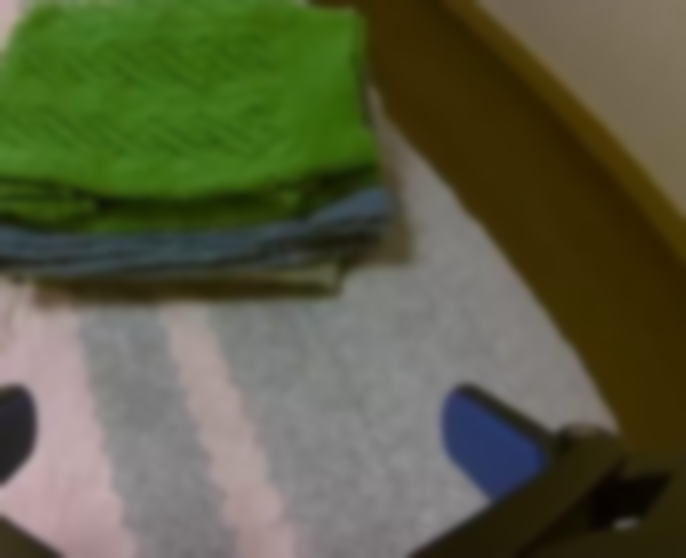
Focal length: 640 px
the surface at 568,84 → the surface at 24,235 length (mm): 1266
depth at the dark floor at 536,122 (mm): 1442
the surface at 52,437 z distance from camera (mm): 421
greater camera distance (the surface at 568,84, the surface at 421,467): surface at 568,84
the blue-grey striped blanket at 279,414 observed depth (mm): 439
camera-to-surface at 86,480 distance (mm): 405
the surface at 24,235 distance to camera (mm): 402
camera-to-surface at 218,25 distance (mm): 454
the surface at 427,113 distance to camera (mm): 1426
